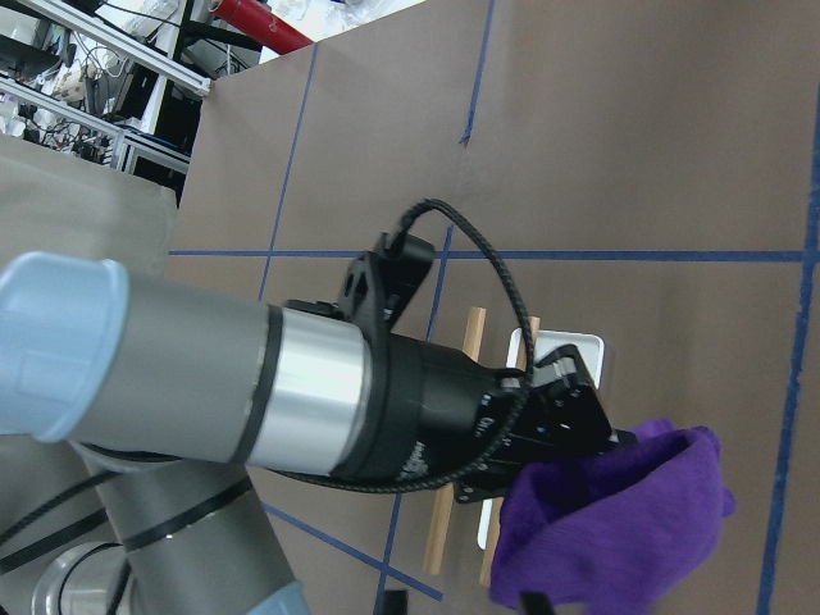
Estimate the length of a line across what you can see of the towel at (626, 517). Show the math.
True size ≈ 12.8 cm
Edges: (500, 517), (725, 517)
Size in pixels = 725 - 500 = 225 px
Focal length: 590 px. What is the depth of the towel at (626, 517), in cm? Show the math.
Depth = focal length * true size / size in pixels = 590 * 12.8 / 225 = 33.6 cm
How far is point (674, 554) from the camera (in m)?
0.329
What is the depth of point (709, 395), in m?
0.531
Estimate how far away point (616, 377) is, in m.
0.592
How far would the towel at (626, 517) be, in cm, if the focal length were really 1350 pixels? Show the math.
Depth = focal length * true size / size in pixels = 1350 * 12.8 / 225 = 76.8 cm
